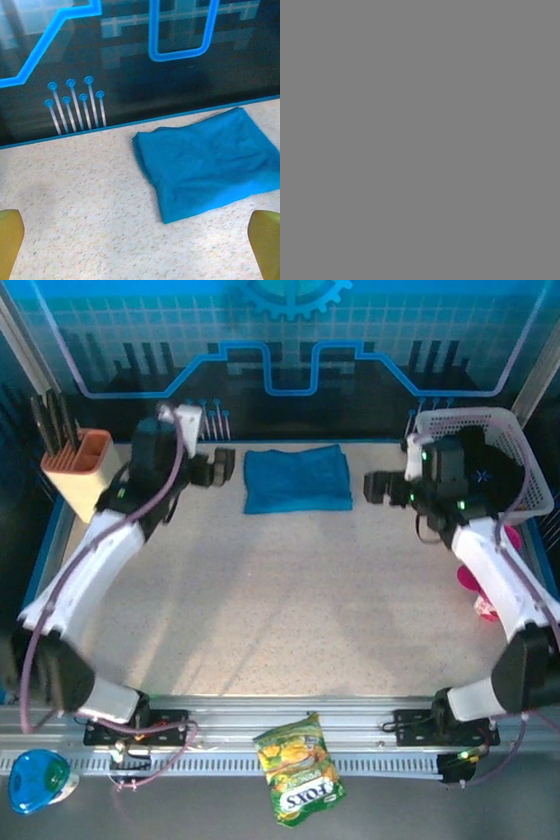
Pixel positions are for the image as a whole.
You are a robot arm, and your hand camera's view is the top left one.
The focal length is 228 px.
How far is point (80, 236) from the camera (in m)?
0.377
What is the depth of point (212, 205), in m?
0.385
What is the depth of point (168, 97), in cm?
54.9
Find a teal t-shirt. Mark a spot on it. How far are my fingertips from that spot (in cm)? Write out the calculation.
Where the fingertips would meet: pixel (133, 223), depth ≈ 9.3 cm
Teal t-shirt: pixel (215, 164), depth ≈ 44.4 cm
Ahead = object depth - fingertip depth = 44.4 - 9.3 = 35.1 cm
Right of the fingertips ≈ 16.5 cm
Down from the fingertips ≈ 1.4 cm
Straight-line distance = √(ahead² + right² + down²) = √(35.1² + 16.5² + 1.4²) = 38.8 cm
